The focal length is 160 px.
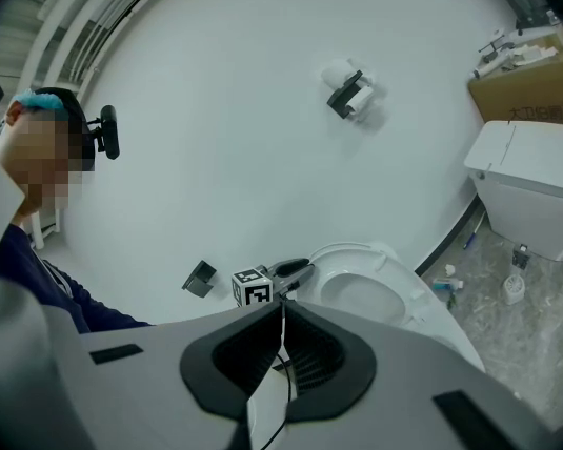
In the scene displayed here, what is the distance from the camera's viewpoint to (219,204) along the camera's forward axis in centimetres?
68.8

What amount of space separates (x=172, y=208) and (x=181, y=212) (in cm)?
5.9

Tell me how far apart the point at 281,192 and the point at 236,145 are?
0.27m

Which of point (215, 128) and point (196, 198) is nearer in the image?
point (215, 128)

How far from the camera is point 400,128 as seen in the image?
539 millimetres

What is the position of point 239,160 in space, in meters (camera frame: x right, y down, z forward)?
(-0.175, -0.269, 0.621)

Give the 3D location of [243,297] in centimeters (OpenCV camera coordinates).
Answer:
(-7.7, 14.6, 30.2)

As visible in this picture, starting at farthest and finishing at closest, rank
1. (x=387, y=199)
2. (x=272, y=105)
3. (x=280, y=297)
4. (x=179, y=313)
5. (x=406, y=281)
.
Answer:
(x=179, y=313) > (x=387, y=199) > (x=272, y=105) > (x=406, y=281) > (x=280, y=297)

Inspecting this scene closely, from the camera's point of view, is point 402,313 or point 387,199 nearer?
point 402,313

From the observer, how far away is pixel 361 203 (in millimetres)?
663

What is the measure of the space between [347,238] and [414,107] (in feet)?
2.33

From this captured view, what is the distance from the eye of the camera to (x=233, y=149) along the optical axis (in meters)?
0.61

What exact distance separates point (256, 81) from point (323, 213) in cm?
63.3

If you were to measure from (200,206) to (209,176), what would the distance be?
15.2 cm

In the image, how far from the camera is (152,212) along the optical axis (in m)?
0.71

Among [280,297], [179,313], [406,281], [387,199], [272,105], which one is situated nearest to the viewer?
[280,297]

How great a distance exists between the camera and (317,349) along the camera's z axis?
0.07m

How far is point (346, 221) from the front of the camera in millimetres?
695

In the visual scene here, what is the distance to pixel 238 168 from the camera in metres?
0.63

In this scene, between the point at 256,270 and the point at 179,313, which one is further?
the point at 179,313

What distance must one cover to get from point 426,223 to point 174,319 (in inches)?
71.76

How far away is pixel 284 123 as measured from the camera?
567 mm

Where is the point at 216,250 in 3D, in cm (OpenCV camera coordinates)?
(-33.2, 13.2, 77.1)
